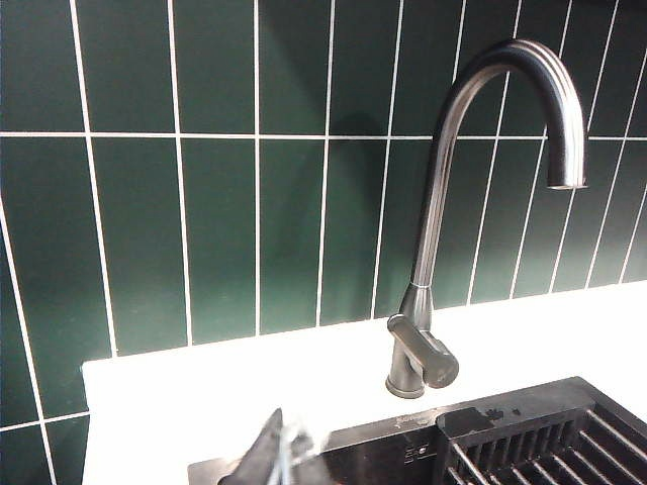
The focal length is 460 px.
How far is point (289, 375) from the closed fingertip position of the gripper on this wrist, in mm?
489

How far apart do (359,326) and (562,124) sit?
0.371 metres

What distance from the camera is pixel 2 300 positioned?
0.438m

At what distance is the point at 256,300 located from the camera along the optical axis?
0.536m

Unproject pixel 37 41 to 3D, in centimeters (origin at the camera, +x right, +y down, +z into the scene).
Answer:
(-24.5, -16.8, 38.2)

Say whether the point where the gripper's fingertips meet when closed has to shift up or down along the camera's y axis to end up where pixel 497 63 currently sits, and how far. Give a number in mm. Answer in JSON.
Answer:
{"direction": "up", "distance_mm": 179}

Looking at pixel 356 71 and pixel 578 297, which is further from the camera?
pixel 578 297

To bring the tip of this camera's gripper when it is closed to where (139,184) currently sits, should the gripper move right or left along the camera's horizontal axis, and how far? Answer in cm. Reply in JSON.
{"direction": "left", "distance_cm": 17.9}

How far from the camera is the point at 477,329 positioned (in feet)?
2.197

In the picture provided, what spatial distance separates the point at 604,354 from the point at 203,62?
0.659 meters

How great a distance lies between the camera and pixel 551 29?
562 mm

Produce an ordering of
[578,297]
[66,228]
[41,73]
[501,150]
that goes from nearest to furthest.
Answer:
[41,73] < [66,228] < [501,150] < [578,297]

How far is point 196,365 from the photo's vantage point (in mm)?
522

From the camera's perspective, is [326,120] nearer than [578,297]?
Yes

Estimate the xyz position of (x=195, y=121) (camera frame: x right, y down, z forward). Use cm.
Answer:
(-13.3, -11.9, 44.8)

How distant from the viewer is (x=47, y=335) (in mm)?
463

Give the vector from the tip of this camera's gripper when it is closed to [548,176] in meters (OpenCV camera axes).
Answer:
(0.151, -0.082, 0.208)

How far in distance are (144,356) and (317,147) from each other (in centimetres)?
29.9

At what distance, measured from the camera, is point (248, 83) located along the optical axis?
45.4 centimetres

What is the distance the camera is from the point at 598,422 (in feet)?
1.777

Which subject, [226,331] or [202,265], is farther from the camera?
[226,331]

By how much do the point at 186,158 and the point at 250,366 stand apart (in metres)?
0.251

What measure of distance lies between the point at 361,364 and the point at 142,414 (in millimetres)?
267

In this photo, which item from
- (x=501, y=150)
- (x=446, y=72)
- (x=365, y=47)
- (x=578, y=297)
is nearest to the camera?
(x=365, y=47)

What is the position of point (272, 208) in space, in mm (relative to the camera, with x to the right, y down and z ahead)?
(-66, -39, 506)

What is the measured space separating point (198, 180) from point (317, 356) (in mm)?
262

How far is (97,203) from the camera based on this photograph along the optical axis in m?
0.441
